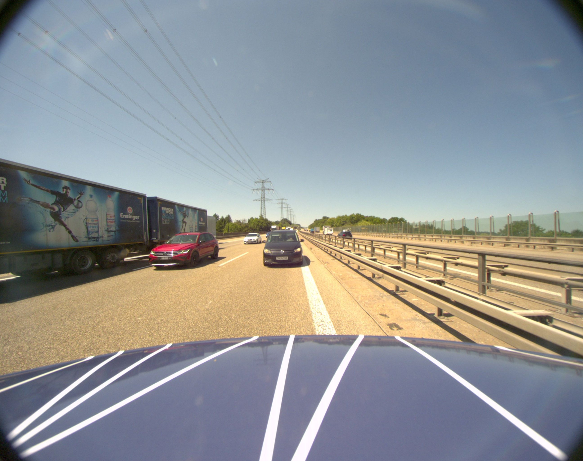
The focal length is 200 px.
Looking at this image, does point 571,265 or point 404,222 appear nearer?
point 571,265

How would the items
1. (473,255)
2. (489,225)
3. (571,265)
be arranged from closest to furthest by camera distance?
(571,265), (473,255), (489,225)

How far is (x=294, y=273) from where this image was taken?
796cm

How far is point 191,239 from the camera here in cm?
1237

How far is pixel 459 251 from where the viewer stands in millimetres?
17210

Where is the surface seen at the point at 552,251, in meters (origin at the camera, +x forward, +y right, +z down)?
(17.99, 22.86, 1.62)

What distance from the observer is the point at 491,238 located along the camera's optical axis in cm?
2446

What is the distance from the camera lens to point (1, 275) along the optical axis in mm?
6040

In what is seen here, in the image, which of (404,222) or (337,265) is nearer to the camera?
(337,265)

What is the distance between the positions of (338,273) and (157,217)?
11986mm

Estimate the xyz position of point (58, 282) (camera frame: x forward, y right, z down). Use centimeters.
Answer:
(771, -883, 185)

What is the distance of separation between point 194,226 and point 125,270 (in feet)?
27.8

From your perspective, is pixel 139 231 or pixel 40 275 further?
pixel 139 231

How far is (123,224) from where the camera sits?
10385 millimetres

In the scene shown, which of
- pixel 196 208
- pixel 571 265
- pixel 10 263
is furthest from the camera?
pixel 196 208

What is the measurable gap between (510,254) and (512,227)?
9.82m

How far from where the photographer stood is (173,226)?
14.8m

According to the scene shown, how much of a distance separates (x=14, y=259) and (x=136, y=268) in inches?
158

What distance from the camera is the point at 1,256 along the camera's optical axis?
19.6 feet

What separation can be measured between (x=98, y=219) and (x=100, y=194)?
1.16m

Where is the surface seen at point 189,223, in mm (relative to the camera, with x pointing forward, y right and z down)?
(17064, -8566, -741)

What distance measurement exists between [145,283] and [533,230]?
32.3m

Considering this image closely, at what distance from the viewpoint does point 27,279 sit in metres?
8.15
